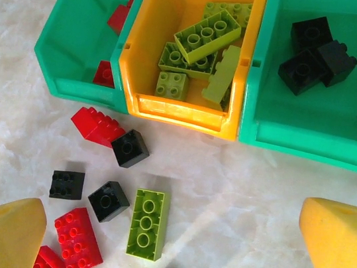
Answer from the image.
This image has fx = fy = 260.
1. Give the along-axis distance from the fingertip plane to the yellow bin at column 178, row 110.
167 millimeters
